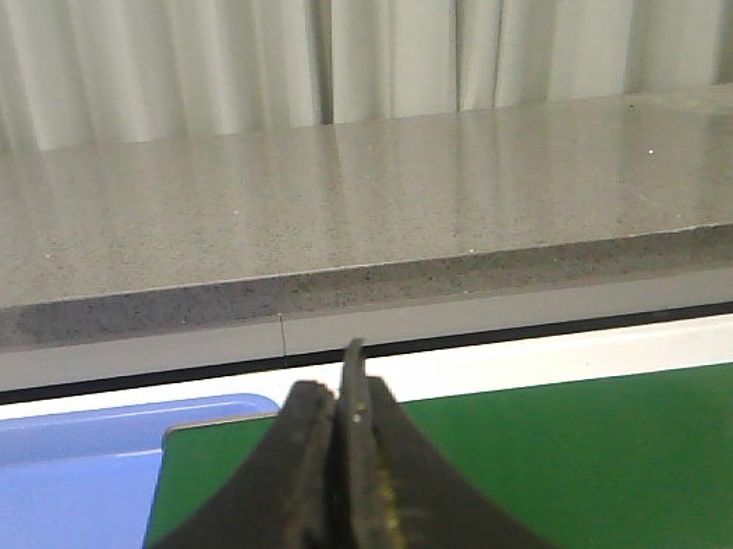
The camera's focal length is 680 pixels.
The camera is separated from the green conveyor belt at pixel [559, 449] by 40.5 cm.
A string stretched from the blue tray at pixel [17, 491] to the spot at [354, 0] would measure 91.3 cm.
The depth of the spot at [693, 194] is 71.5 cm.
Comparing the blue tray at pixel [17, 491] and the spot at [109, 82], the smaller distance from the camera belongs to the blue tray at pixel [17, 491].
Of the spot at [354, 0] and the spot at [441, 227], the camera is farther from the spot at [354, 0].
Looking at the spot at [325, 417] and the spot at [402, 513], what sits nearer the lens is the spot at [402, 513].
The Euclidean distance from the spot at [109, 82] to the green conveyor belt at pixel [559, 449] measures 98.5 cm.
